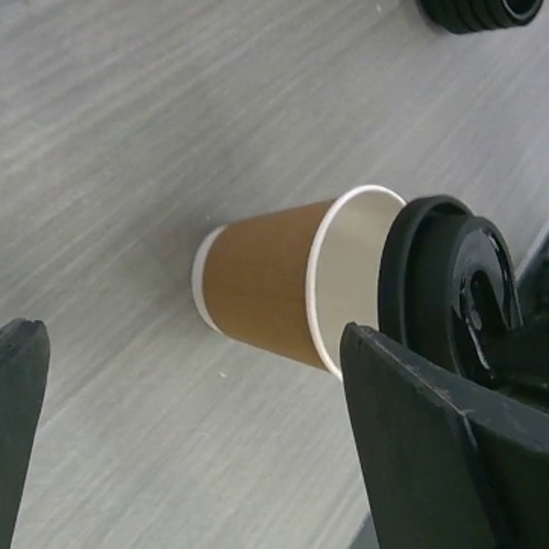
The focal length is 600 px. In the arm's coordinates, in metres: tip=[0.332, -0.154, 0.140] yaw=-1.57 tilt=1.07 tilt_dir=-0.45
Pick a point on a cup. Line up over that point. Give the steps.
Cup: at (281, 279)
Where the gripper would land: (6, 314)
Offset right in the picture ~ 0.093 m
Offset up in the picture ~ 0.014 m
Picture right, in the arm's axes = (cos(yaw), sin(yaw)) = (cos(-1.57), sin(-1.57)) = (0.001, -1.000)
Picture up, in the arm's axes = (-sin(yaw), cos(yaw)) = (1.000, 0.001)
Move = offset right * picture right + offset up * picture up = 0.093 * (0.001, -1.000) + 0.014 * (1.000, 0.001) = (0.014, -0.093) m
Goal = tip + move = (0.332, -0.154) + (0.014, -0.093) = (0.346, -0.247) m
Distance to move = sqrt(0.014**2 + (-0.093)**2) = 0.094 m
Lined up to begin with (within 0.02 m)? 0.094 >= 0.02, so no
